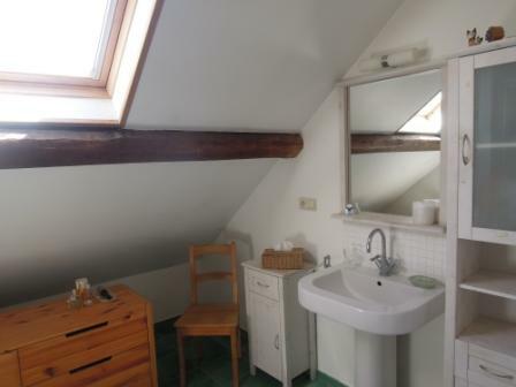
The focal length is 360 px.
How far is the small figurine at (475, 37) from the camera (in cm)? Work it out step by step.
Edge pixels: (473, 28), (477, 45)
Real size: about 6.6 cm
Size in the image = sqrt((477 - 473)^2 + (45 - 28)^2) = 17 px
Distance from the camera = focal length * real size / size in the image = 360 * 6.6 / 17 = 139.8 cm
